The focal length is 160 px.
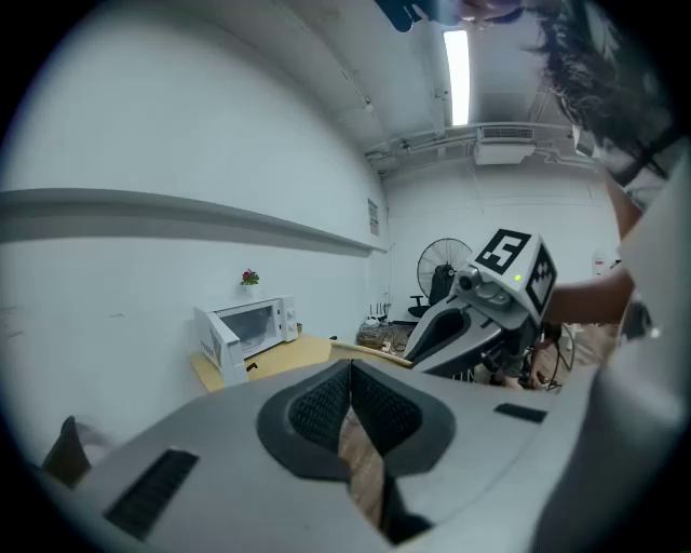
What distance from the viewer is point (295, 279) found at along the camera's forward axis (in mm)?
1335

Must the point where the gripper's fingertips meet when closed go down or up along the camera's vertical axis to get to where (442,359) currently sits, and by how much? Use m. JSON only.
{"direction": "down", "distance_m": 0.025}

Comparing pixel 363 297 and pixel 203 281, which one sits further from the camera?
pixel 363 297

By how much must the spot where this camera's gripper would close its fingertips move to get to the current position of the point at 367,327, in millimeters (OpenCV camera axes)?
(274, 652, 2064)

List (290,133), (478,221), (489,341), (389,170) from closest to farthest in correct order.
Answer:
(489,341), (290,133), (478,221), (389,170)

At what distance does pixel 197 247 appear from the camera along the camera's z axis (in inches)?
27.67

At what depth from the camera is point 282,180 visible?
1.034 m

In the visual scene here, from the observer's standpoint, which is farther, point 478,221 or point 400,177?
point 400,177

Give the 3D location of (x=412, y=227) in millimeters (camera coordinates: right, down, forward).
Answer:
(1268, -955, 2941)

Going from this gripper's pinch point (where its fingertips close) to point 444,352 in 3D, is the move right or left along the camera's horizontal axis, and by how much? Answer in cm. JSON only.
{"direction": "right", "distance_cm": 8.6}

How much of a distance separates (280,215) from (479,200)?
325.8 centimetres

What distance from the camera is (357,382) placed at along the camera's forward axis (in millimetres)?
96

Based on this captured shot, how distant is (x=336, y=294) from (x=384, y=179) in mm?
2848

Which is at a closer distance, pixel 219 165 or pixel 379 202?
pixel 219 165

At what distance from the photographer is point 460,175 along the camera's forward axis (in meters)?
2.425

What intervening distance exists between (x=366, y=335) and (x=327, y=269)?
3.411ft

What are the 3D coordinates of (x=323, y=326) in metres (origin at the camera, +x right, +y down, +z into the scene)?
(-0.243, 0.512, 1.611)

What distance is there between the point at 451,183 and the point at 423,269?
177.8 cm

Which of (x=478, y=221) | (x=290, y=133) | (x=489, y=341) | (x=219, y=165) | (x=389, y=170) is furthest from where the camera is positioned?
(x=389, y=170)

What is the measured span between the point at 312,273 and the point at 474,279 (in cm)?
145.1

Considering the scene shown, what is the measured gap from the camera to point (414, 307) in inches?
104.30

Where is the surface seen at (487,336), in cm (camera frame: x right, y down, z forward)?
(12.9, 5.5, 11.7)

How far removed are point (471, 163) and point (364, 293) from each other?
10.565 feet

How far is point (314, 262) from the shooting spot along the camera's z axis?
1.556 meters

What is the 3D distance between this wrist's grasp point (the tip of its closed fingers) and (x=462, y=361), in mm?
105

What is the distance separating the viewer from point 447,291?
230.2 cm

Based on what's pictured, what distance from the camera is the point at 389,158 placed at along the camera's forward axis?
8.528 ft
